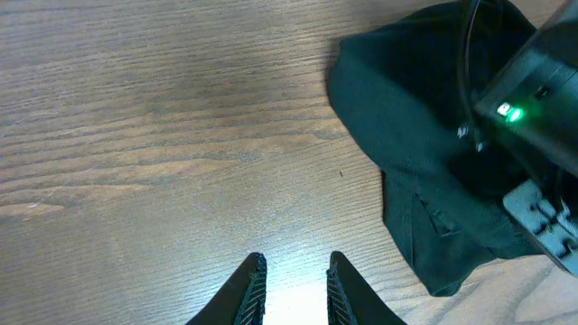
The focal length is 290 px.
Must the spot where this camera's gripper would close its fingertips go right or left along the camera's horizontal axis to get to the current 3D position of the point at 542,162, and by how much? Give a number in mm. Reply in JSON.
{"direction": "right", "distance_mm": 166}

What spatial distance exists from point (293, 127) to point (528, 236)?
0.684 ft

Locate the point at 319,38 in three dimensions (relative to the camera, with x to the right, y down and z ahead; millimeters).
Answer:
(30, -135, 317)

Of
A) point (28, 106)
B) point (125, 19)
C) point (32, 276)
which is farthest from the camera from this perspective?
point (125, 19)

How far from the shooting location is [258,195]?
0.284 metres

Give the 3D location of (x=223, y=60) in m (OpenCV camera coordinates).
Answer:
(-0.070, -0.105, 0.300)

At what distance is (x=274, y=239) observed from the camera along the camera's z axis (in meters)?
0.279

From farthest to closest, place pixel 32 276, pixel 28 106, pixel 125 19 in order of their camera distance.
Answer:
pixel 125 19
pixel 28 106
pixel 32 276

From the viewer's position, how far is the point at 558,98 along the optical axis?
11.6 cm

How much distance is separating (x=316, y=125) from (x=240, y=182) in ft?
0.316

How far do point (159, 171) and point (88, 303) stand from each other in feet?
0.417

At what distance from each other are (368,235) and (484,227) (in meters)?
0.114

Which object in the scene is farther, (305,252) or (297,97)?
(297,97)

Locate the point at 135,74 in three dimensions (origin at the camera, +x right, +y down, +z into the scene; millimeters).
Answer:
(-154, -87, 287)

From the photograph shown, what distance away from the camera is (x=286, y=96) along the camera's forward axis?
30.3 cm

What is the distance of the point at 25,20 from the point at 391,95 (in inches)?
14.36

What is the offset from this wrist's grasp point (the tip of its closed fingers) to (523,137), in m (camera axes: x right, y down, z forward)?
(0.107, -0.045, 0.038)

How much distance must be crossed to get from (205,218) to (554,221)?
10.52 inches

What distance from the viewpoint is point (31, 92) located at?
0.893 feet

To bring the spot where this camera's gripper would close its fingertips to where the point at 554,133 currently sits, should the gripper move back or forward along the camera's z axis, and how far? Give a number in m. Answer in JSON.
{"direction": "forward", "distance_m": 0.026}

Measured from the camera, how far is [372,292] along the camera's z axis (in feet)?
0.216

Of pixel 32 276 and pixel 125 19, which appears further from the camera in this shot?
pixel 125 19

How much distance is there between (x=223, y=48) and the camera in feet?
0.991

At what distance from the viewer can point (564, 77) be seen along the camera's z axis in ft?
0.367

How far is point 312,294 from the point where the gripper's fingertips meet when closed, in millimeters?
203

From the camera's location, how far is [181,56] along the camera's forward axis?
295 mm

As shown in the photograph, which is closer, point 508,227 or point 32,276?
point 32,276
